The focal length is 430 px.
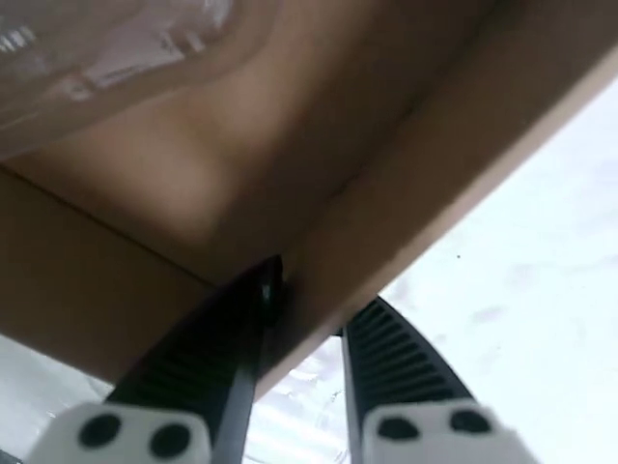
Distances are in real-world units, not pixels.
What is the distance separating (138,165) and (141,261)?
3.8 centimetres

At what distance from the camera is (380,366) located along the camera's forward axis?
9.4 centimetres

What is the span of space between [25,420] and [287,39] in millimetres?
286

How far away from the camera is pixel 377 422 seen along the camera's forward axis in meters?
0.077

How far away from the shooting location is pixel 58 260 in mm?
148

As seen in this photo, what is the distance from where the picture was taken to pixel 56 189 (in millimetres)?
157

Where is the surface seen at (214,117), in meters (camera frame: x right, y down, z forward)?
(-0.033, -0.037, 0.139)

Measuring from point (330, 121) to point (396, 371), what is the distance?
7.9 cm

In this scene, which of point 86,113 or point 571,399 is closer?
point 86,113

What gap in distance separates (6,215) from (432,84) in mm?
144

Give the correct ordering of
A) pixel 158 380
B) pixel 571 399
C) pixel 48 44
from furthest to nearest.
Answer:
pixel 571 399 > pixel 48 44 > pixel 158 380

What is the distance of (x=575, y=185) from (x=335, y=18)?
9.2cm

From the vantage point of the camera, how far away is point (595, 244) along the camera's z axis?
0.499 feet

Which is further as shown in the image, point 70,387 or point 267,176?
point 70,387

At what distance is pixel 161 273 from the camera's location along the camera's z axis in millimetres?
169

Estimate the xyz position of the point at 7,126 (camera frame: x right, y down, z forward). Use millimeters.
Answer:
(-102, -35, 142)

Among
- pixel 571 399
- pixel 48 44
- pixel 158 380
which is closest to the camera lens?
pixel 158 380

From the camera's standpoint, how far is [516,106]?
0.089m

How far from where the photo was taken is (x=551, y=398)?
0.658ft

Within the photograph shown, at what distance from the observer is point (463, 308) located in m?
0.176

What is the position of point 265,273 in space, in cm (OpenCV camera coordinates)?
(-1.6, 1.2, 12.9)

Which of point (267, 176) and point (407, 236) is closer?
point (407, 236)

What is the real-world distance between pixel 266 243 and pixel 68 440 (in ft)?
0.335
